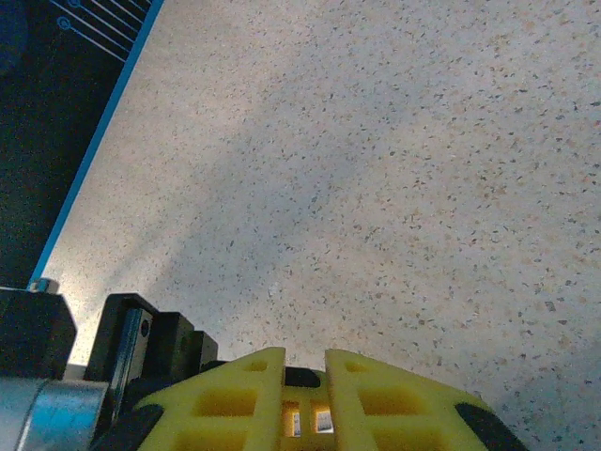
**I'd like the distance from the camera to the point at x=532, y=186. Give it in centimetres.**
Its depth is about 17.9 centimeters.

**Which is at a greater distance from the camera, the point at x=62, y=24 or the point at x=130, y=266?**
The point at x=62, y=24 is further.

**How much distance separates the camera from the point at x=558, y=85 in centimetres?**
18.4 centimeters.

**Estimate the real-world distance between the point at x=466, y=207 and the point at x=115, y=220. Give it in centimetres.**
Around 41.5 centimeters, point to point.

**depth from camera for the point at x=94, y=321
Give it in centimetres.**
The depth is 41.8 centimeters.

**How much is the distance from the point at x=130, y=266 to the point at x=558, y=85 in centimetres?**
Somewhere around 39.9 centimeters.

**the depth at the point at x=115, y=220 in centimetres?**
Looks like 45.8 centimeters.

